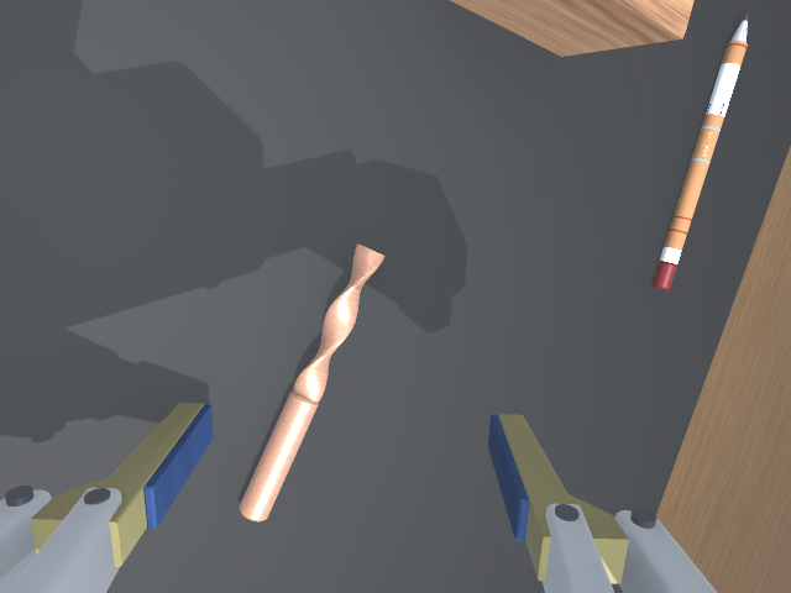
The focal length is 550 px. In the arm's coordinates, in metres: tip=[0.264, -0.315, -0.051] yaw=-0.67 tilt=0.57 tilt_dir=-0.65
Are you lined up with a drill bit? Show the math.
Drill bit: at (307, 393)
Where the gripper would land: (319, 396)
Error right in the image ≈ -0.003 m
Error up in the image ≈ 0.001 m
Image right, in the arm's axes = (cos(yaw), sin(yaw)) = (cos(-0.67), sin(-0.67)) = (0.784, -0.621)
Image up, in the arm's axes = (-sin(yaw), cos(yaw)) = (0.621, 0.784)
Move = error right × image right + error up × image up = -0.003 × (0.784, -0.621) + 0.001 × (0.621, 0.784) = (-0.002, 0.003) m
New position = tip + move = (0.264, -0.315) + (-0.002, 0.003) = (0.262, -0.312) m
Distance to move = √((-0.002)² + 0.003²) = 0.004 m
Lined up (within 0.02 m)? 0.004 < 0.02, so yes
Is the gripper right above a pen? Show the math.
Pen: at (701, 157)
Where the gripper would land: (319, 396)
Error right in the image ≈ 0.195 m
Error up in the image ≈ 0.076 m
Image right, in the arm's axes = (cos(yaw), sin(yaw)) = (cos(-0.67), sin(-0.67)) = (0.784, -0.621)
Image up, in the arm's axes = (-sin(yaw), cos(yaw)) = (0.621, 0.784)
Move = error right × image right + error up × image up = 0.195 × (0.784, -0.621) + 0.076 × (0.621, 0.784) = (0.200, -0.062) m
New position = tip + move = (0.264, -0.315) + (0.200, -0.062) = (0.464, -0.377) m
Distance to move = √(0.200² + (-0.062)²) = 0.209 m
Lined up (within 0.02 m)? 0.209 ≥ 0.02, so no
